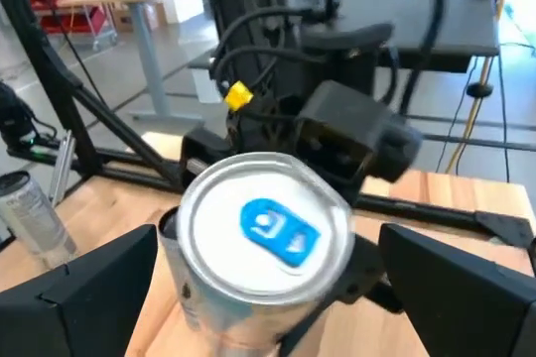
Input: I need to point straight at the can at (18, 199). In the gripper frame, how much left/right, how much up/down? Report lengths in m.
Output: 0.286 meters to the left and 0.105 meters down
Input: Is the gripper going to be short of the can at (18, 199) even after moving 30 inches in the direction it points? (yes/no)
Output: no
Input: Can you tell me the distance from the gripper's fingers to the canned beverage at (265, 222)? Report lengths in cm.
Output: ~1.4 centimeters
